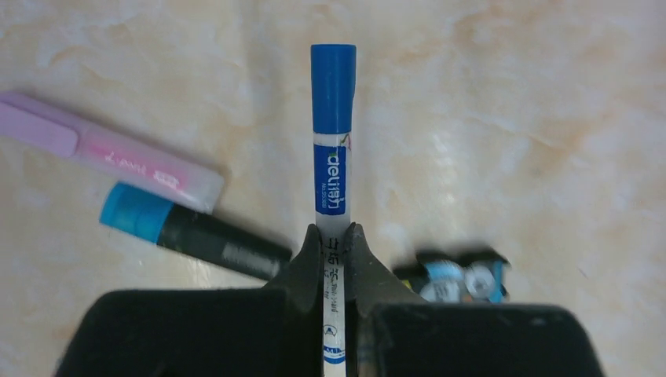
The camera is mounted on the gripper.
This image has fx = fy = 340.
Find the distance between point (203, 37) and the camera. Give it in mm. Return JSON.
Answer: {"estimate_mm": 180}
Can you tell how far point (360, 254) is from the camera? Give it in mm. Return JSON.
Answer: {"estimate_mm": 107}
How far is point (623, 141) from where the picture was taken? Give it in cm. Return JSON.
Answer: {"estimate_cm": 21.0}
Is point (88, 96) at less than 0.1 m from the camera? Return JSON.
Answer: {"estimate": false}
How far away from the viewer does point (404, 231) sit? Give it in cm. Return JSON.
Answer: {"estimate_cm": 21.2}
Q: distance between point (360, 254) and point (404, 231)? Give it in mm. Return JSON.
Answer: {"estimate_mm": 111}
